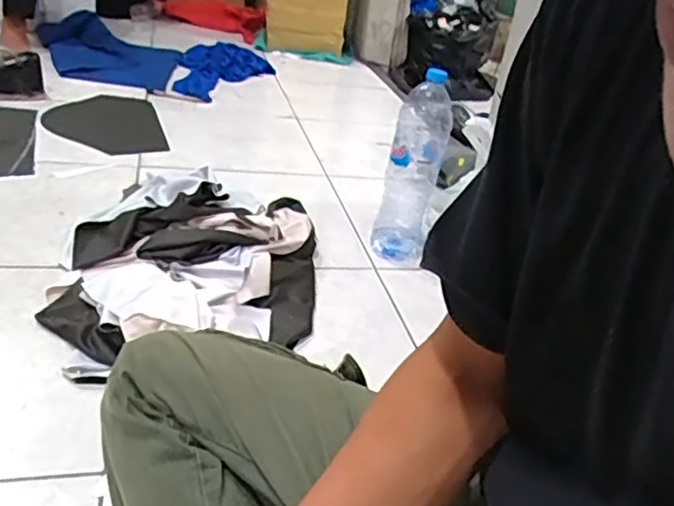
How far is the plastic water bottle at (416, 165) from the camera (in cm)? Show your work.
Endpoints: (437, 67), (392, 261)
Actual size ≈ 33.6 cm
Size in the image = √((437 − 392)² + (261 − 67)²) = 199 px
Focal length ≈ 640 px
Depth = focal length × actual size ÷ size in the image = 640 × 33.6 ÷ 199 = 108.1 cm
